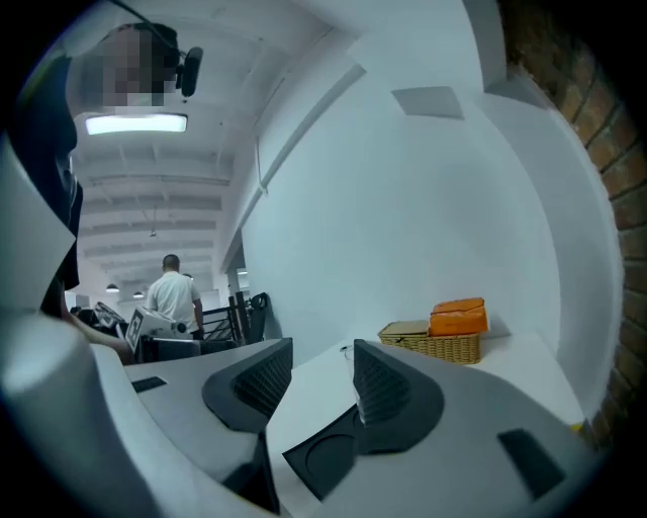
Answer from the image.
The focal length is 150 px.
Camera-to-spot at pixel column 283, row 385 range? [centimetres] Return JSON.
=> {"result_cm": 9}
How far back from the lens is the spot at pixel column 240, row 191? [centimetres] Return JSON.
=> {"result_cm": 183}
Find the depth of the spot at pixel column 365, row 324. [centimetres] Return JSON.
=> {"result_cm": 67}
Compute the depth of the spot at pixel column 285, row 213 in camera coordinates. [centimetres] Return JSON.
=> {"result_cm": 109}
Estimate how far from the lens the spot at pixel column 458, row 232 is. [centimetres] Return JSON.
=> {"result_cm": 38}
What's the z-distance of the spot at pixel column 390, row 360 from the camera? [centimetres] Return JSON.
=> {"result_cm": 7}
